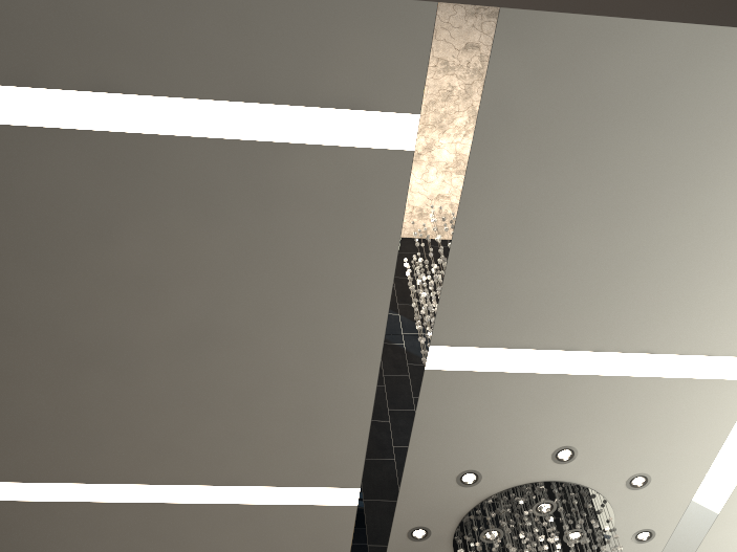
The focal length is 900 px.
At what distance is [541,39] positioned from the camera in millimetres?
4741

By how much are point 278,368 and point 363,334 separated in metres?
0.60

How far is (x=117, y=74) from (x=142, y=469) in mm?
2814

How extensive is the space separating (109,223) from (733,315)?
3.85 m

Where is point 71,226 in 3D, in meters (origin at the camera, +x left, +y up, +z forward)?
(1.63, 0.26, 5.10)

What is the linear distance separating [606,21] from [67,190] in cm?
285

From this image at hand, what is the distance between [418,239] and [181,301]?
4.73 feet

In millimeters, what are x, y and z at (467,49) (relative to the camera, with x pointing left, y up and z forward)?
(-477, 1068, 4741)

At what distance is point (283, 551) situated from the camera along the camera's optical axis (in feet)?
22.7

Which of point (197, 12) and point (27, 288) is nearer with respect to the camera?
point (197, 12)

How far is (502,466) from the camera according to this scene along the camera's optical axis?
6520mm

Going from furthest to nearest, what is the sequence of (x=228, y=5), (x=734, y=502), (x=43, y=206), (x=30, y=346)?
(x=734, y=502) → (x=30, y=346) → (x=43, y=206) → (x=228, y=5)

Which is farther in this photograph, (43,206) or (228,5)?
(43,206)

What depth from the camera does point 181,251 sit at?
5252 mm

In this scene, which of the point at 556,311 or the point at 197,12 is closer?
the point at 197,12

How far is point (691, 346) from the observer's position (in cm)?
598

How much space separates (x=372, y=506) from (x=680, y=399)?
2343 millimetres

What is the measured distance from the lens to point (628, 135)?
16.7 ft

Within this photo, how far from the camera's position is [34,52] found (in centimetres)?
457

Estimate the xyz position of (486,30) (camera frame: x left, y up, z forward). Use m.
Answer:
(-0.57, 1.14, 4.70)

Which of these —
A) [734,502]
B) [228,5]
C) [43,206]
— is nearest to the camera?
[228,5]

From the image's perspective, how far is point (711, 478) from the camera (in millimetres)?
6785

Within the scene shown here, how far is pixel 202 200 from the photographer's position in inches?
200
